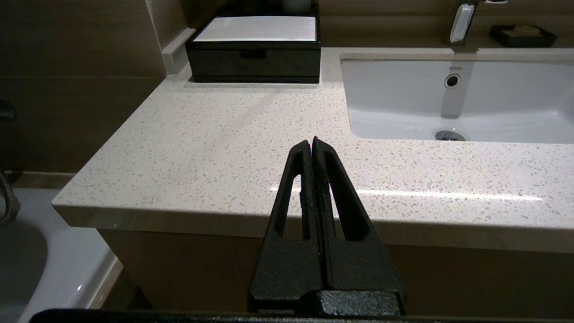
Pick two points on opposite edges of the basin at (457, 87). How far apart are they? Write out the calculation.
True size ≈ 14.6 cm
Opposite edges: (457, 61), (457, 131)
Size in the image = 131 − 61 = 70 px
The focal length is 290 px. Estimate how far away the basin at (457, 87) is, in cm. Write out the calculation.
Depth = focal length × true size / size in the image = 290 × 14.6 / 70 = 60.5 cm
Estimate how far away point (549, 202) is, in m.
0.279
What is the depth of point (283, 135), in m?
0.379
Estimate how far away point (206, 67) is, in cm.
47.9
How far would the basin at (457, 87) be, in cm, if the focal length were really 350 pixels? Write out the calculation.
Depth = focal length × true size / size in the image = 350 × 14.6 / 70 = 73.0 cm
